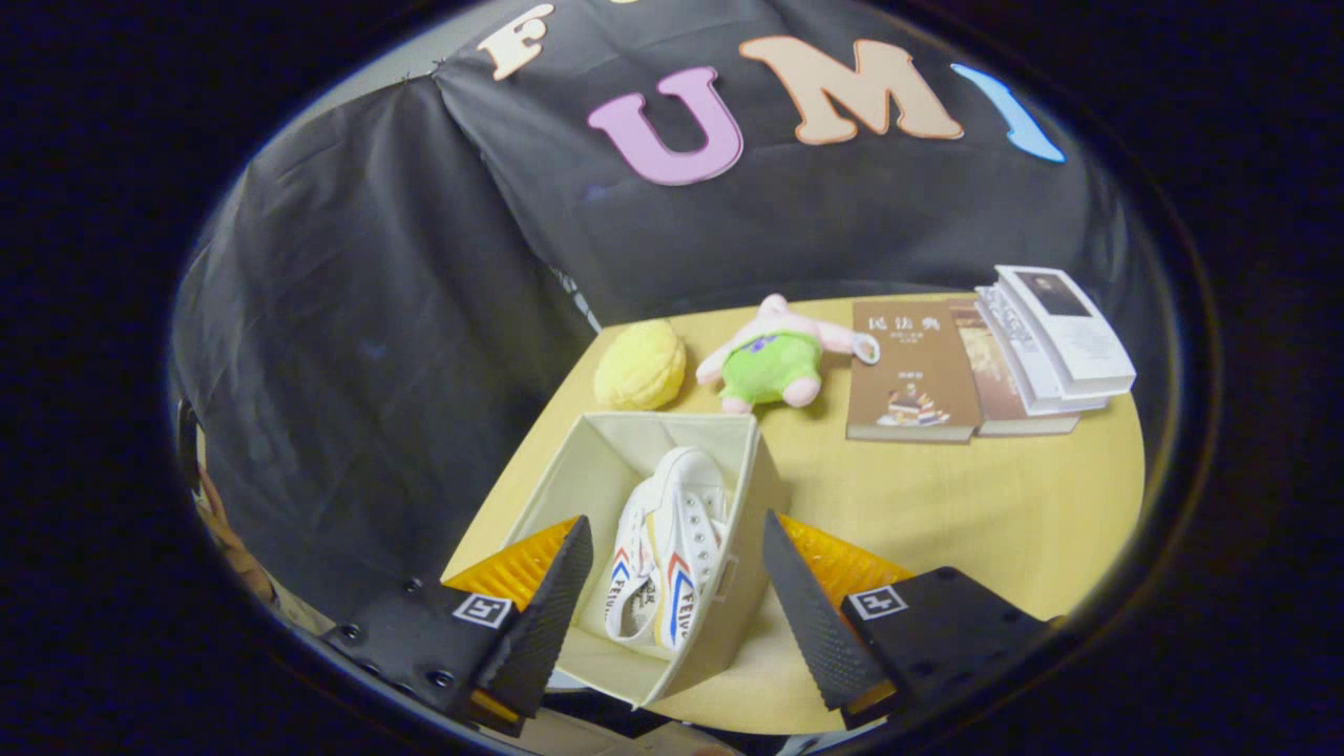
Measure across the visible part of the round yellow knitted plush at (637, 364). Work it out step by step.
Real span ≈ 15.2 cm
Edges: (596, 364), (687, 364)
Span in pixels = 687 − 596 = 91 px
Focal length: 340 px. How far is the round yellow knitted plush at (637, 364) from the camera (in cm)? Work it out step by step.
Distance from the camera = focal length × real span / span in pixels = 340 × 15.2 / 91 = 56.8 cm
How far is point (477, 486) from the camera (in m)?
0.670
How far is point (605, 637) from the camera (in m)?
0.297
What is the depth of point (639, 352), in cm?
54.7
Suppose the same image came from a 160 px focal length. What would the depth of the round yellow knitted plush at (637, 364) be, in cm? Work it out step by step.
Distance from the camera = focal length × real span / span in pixels = 160 × 15.2 / 91 = 26.7 cm
